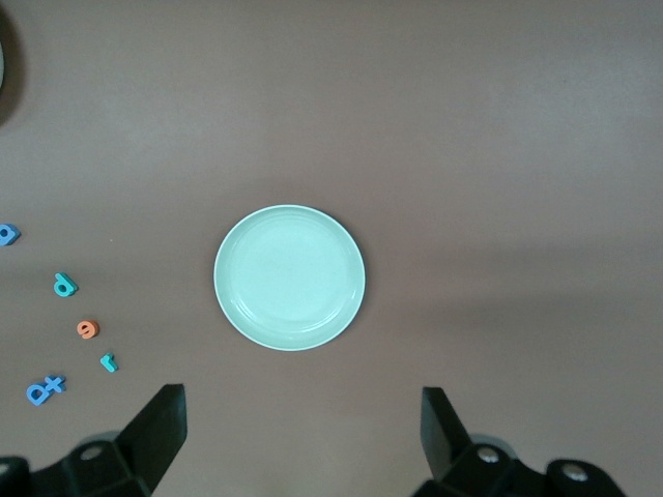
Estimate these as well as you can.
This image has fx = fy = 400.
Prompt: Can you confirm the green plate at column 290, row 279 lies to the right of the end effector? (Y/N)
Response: N.

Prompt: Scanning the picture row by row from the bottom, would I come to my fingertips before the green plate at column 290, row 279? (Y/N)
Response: Y.

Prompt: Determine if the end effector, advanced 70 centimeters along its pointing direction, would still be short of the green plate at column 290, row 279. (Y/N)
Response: N.

